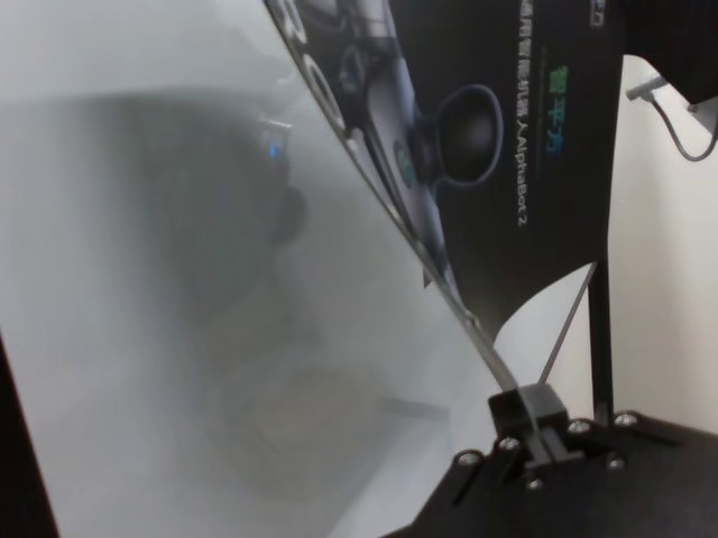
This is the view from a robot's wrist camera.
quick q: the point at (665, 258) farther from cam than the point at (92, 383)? yes
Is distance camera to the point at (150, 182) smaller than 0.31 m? yes
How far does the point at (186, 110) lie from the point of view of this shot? Depth: 0.229 m.
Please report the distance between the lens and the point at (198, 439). The point at (198, 439) sits about 0.237 m away.
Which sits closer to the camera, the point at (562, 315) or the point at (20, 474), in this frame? The point at (20, 474), it seems.
